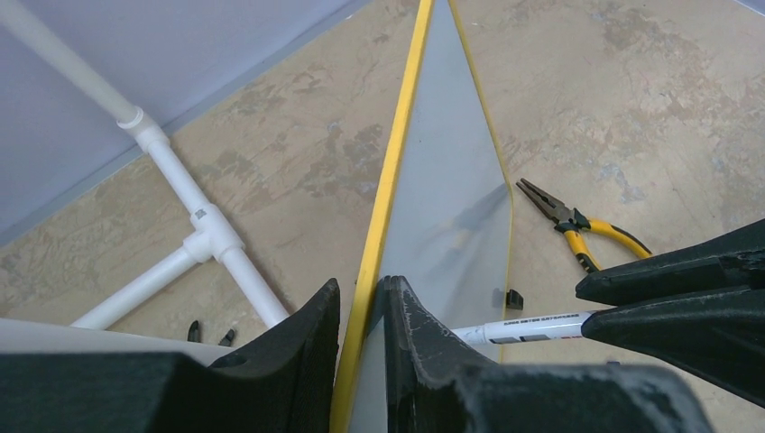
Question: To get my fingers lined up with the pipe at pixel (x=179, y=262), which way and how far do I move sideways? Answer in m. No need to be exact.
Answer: 0.22 metres left

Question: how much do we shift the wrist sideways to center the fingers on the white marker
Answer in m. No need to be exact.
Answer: 0.07 metres right

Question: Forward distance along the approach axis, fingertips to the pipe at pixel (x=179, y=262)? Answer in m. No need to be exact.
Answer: 0.16 metres

